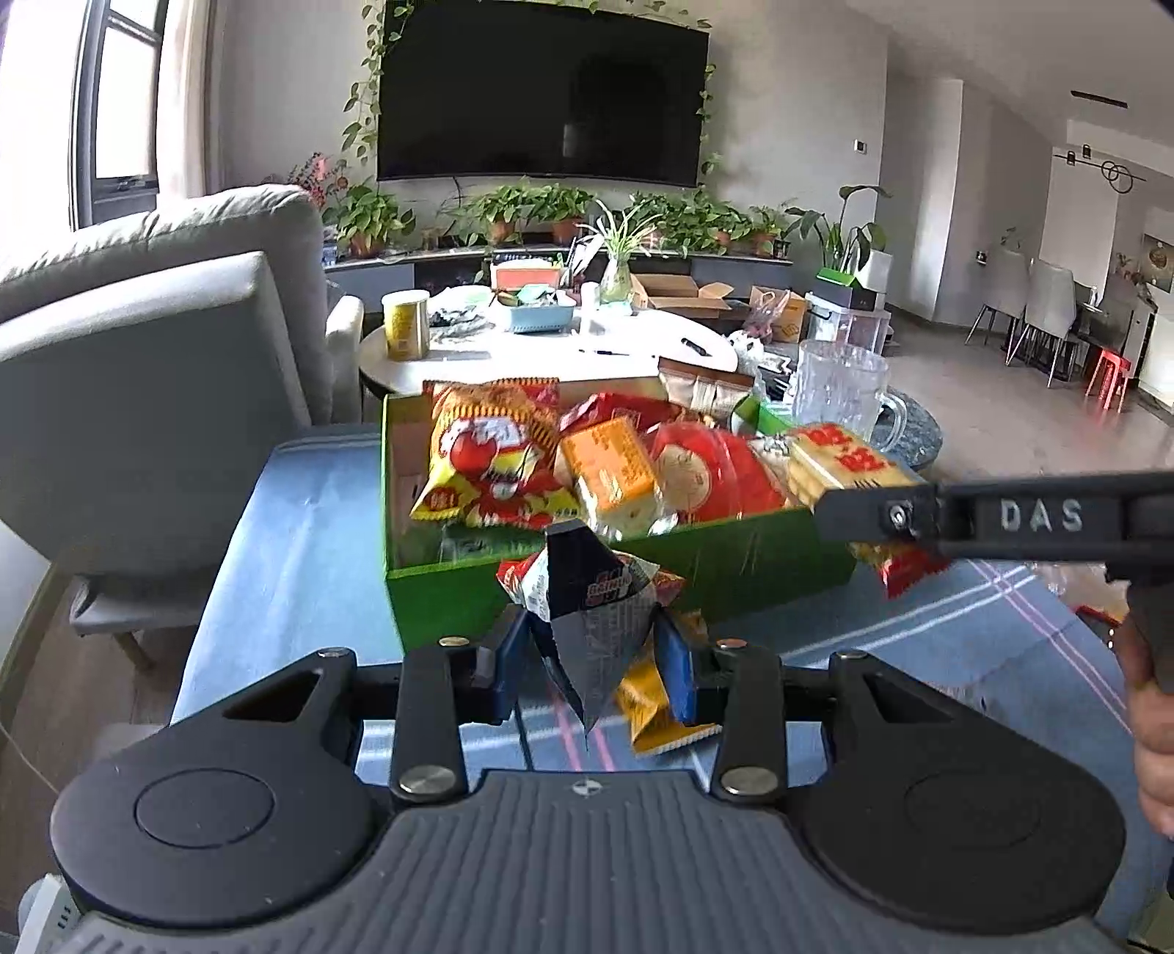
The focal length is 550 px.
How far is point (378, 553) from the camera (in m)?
0.34
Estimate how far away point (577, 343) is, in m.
1.07
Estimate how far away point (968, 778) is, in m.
0.05
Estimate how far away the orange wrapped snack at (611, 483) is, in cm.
29.9
